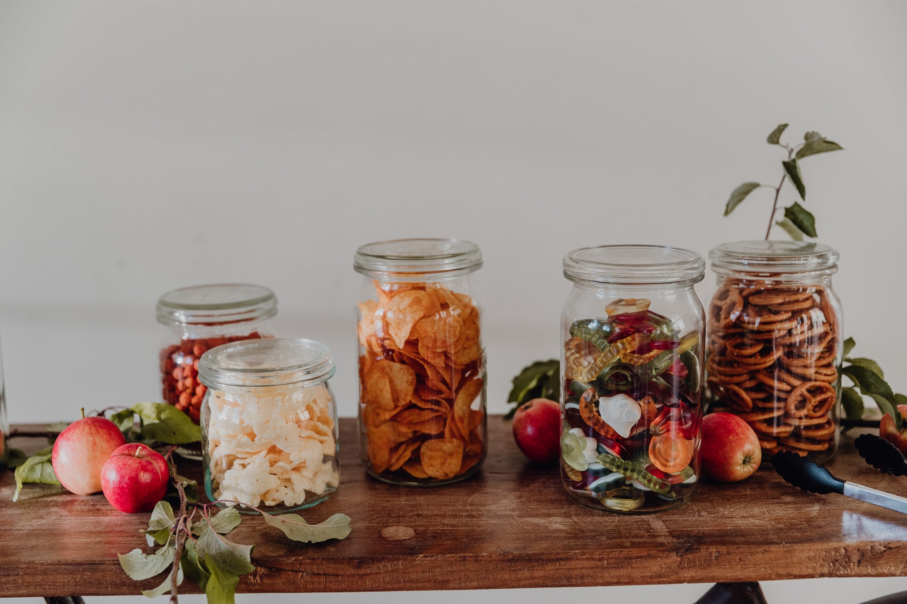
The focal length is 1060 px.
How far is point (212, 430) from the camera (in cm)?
85.9
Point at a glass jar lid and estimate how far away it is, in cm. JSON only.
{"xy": [634, 265], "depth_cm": 83.6}
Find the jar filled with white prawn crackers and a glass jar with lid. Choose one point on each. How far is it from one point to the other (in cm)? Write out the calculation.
Jar filled with white prawn crackers: pixel (269, 424), depth ≈ 84.0 cm
Glass jar with lid: pixel (631, 377), depth ≈ 83.2 cm
Difference across the image ≈ 28.7 cm
Depth difference = 84.0 - 83.2 = 0.8 cm
Total distance = √(difference across the image² + depth difference²) = √(28.7² + 0.8²) = 28.7 cm
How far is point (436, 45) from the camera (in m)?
1.20
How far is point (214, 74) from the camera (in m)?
1.19
